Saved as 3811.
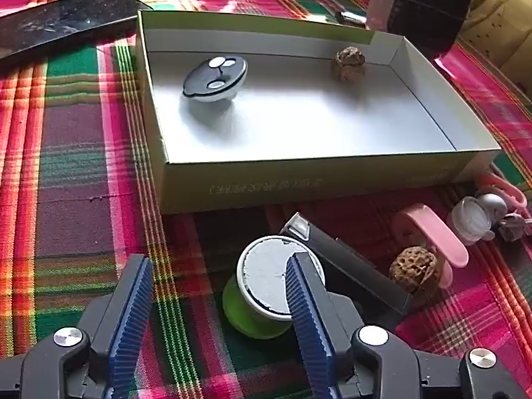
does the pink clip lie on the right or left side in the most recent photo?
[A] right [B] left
[A] right
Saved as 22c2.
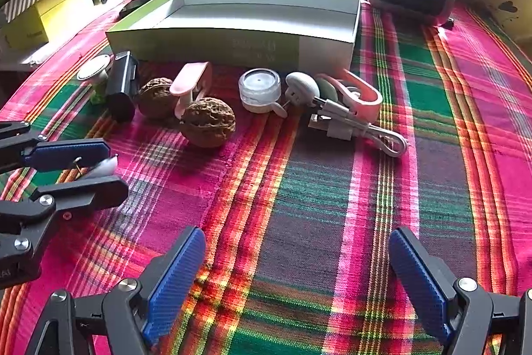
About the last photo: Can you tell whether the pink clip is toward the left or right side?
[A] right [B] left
[A] right
